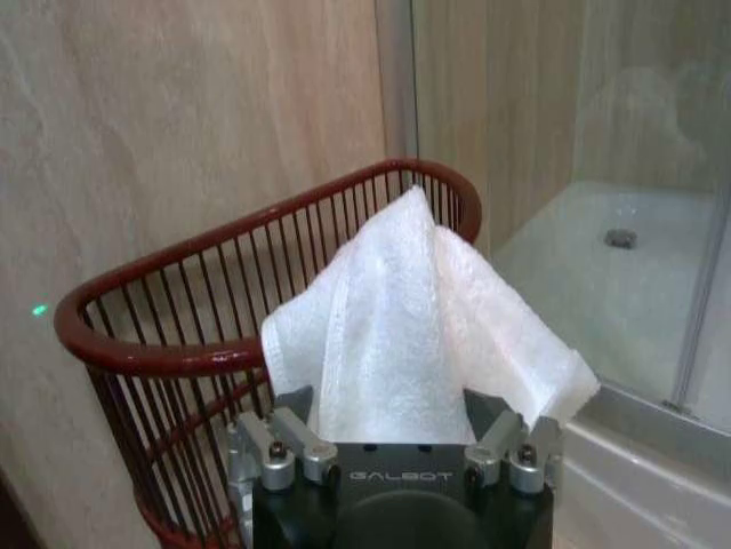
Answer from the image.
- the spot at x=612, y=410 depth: 45.7cm
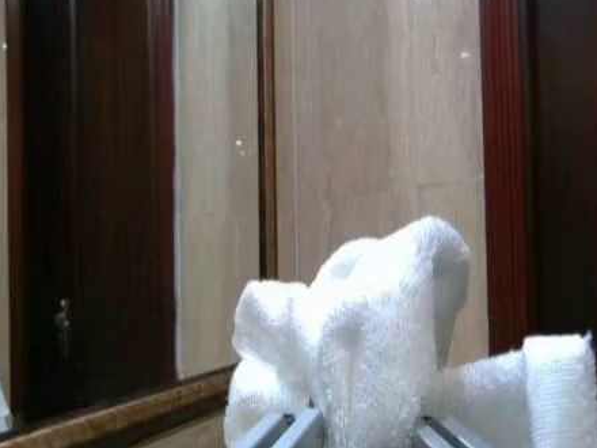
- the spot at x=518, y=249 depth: 66.9cm
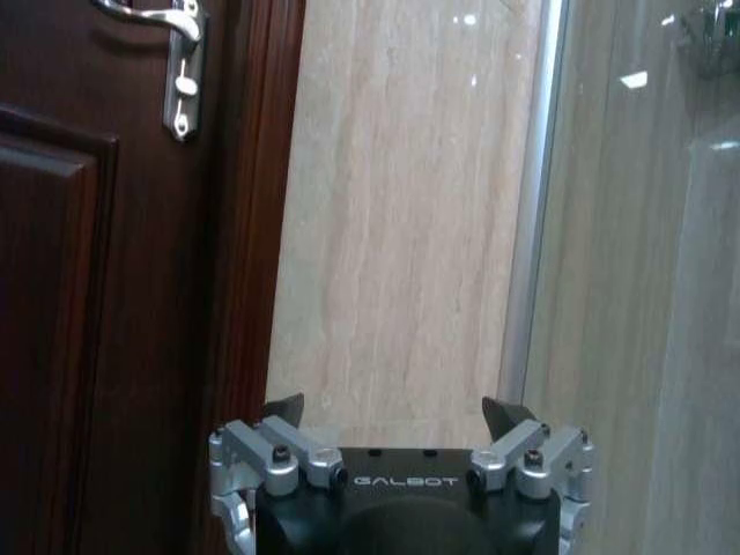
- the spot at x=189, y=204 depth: 53.3cm
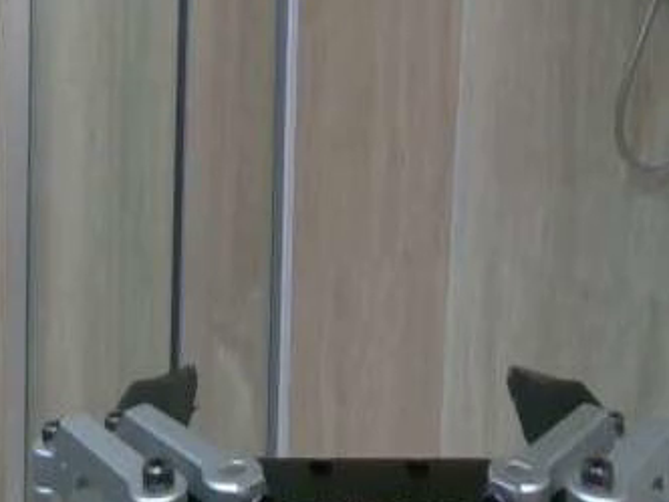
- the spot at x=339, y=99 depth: 112.3cm
